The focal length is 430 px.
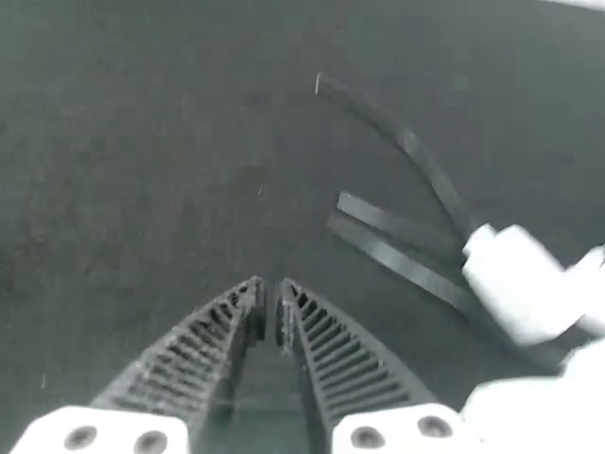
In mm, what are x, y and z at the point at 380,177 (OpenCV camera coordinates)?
(47, -25, 245)

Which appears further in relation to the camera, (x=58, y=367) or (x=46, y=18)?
(x=46, y=18)

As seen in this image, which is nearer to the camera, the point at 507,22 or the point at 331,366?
the point at 331,366

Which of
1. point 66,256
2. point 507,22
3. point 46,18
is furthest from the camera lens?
point 507,22

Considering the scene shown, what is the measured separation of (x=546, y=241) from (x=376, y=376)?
0.19m

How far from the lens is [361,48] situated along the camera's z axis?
29.6 cm

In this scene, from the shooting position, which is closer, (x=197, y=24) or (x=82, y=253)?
(x=82, y=253)

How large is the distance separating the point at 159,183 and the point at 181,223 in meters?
0.03

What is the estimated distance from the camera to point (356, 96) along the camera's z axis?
0.898 ft

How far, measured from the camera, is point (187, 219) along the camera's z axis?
22.1 centimetres

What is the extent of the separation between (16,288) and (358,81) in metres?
0.22

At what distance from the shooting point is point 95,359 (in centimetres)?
18.5

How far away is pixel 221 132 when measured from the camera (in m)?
0.25

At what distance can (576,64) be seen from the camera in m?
0.31

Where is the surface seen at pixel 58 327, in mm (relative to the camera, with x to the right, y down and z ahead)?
(-106, 47, 190)

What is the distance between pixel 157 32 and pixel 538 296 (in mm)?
271

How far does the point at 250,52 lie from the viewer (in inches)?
11.18

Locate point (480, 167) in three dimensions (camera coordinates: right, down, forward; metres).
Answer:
(0.109, -0.031, 0.256)

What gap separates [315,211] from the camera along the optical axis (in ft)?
0.76

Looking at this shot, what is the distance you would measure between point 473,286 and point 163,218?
16.1cm

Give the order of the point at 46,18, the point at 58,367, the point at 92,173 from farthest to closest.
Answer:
1. the point at 46,18
2. the point at 92,173
3. the point at 58,367

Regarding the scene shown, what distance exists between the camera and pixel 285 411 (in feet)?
0.60

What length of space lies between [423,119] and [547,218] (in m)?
0.09
